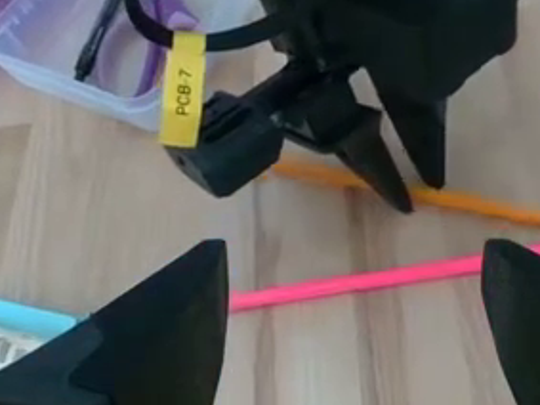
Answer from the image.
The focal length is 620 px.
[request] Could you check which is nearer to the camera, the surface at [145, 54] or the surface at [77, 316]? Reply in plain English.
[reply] That's the surface at [77, 316].
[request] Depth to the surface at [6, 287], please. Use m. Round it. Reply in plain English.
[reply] 0.34 meters.
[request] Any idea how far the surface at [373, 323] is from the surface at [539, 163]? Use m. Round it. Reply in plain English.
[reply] Looks like 0.12 meters.
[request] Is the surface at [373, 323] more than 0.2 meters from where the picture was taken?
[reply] Yep.
